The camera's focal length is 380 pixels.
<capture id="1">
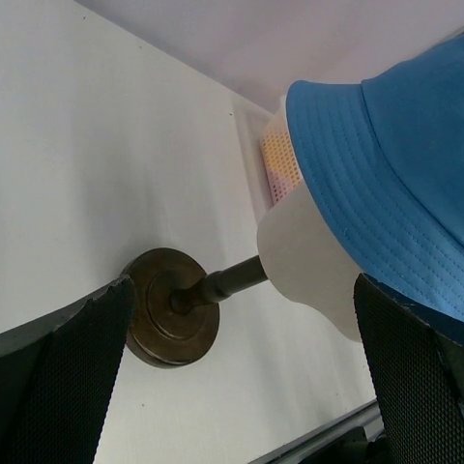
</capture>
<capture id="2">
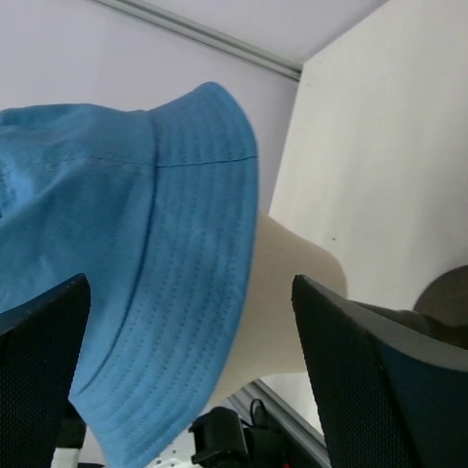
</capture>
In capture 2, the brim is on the left.
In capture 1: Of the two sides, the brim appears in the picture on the right.
